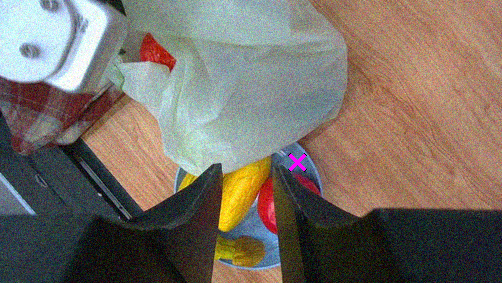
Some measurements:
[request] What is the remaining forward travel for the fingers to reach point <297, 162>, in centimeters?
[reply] Roughly 10.7 centimeters.
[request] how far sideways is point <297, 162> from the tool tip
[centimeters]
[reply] Right: 6.6 centimeters.
